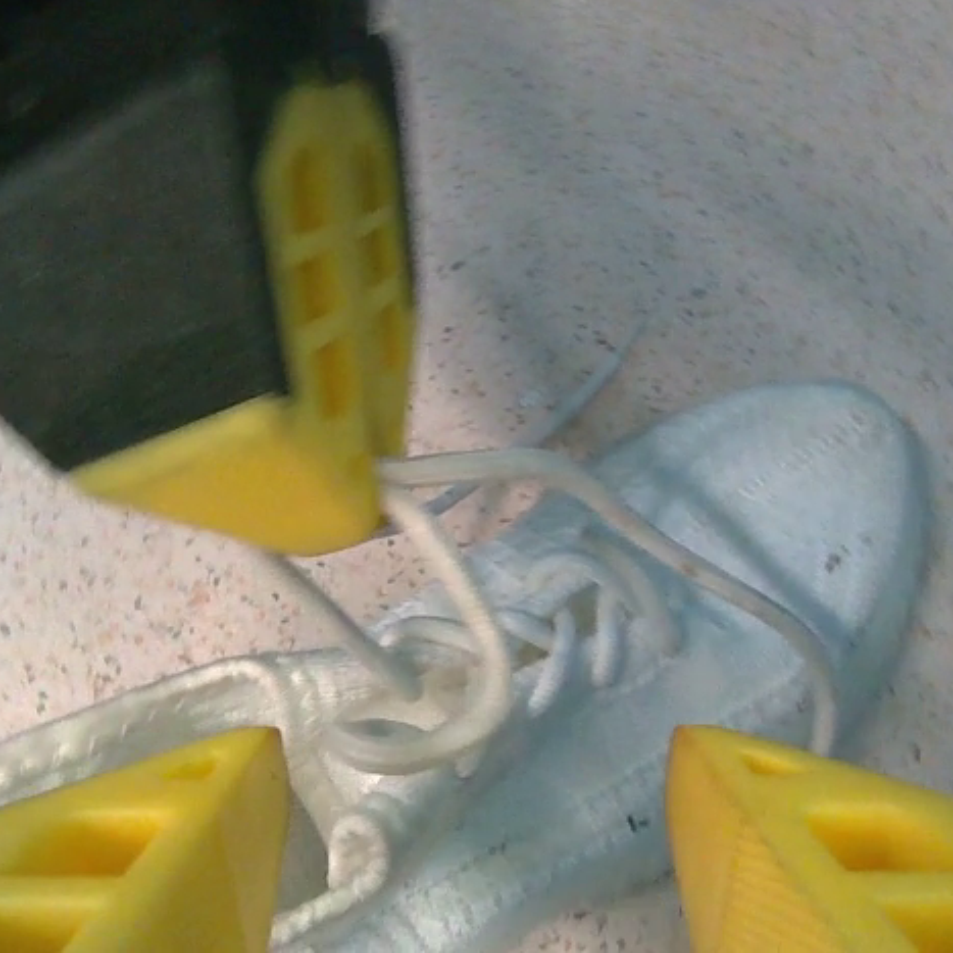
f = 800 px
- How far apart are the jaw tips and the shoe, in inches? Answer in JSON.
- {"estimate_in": 3.0}
